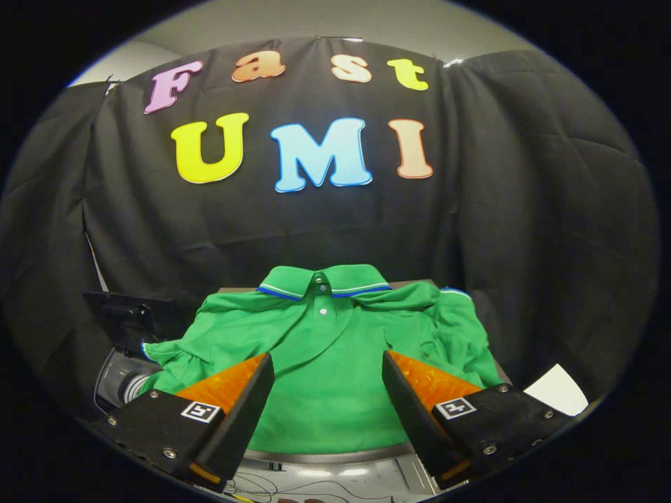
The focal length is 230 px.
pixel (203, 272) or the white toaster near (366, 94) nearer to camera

White toaster not visible.

